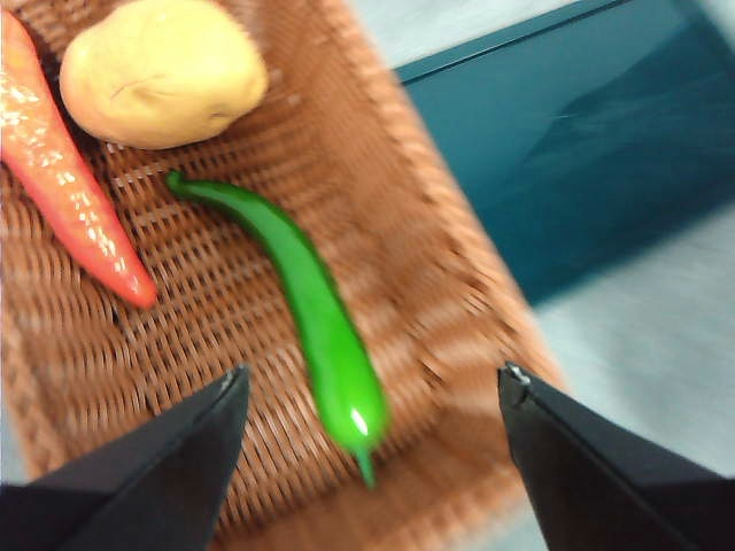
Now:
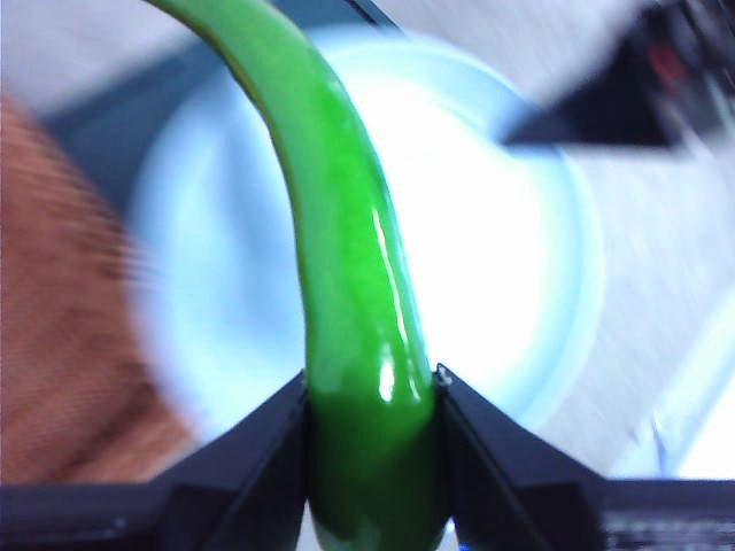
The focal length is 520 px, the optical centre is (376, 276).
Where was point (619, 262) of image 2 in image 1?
out of view
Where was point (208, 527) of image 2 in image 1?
on the gripper
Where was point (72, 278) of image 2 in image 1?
[384, 258]
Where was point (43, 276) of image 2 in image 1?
[352, 245]
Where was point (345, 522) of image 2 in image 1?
moved
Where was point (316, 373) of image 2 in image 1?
moved
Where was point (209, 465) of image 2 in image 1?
on the gripper
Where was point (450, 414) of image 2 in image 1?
on the gripper
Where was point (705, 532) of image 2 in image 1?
on the gripper
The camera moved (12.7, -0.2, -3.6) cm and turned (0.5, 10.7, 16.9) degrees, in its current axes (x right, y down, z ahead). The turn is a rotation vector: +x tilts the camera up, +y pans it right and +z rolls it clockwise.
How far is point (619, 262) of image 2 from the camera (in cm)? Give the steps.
Same point in image 1: out of view, so can't triangulate
Estimated depth ≈ 40.9 cm
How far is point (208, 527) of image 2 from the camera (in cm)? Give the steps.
Same point in image 1: it moves with the camera, so can't triangulate
Estimated depth ≈ 7.0 cm
